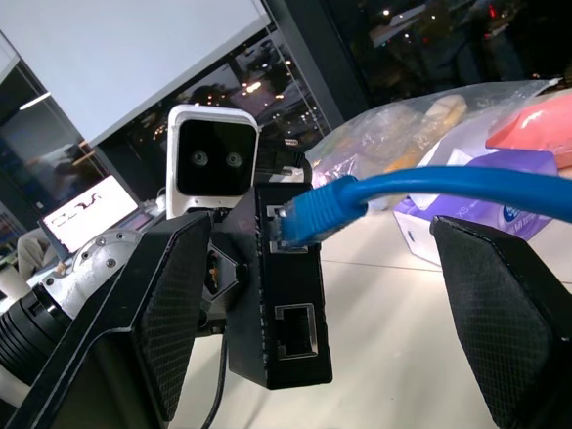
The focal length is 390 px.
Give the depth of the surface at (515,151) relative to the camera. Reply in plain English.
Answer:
The surface at (515,151) sits 15 inches from the camera.
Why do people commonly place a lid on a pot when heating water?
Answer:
A lid traps heat, so the water boils sooner.
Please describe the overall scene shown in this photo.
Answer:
A black block with square ports stands over a pale surface between two dark gripper fingers, with a blue cable at one of the ports. Another robotic device is visible behind it, along with a clear plastic bag, a purple and white package and a lit screen. Large windows in the background show lights against the dark outside.
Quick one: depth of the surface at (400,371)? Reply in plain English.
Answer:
In this image, the depth of the surface at (400,371) is roughly 11 inches.
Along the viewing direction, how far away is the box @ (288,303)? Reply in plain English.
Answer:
The box @ (288,303) has a depth from the camera of 4 inches.
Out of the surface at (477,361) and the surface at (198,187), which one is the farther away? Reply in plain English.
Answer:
In this photo, of the surface at (477,361) and the surface at (198,187), the more distant one is the surface at (198,187).
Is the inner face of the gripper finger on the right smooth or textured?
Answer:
Textured
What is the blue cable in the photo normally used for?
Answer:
Connecting devices to a network
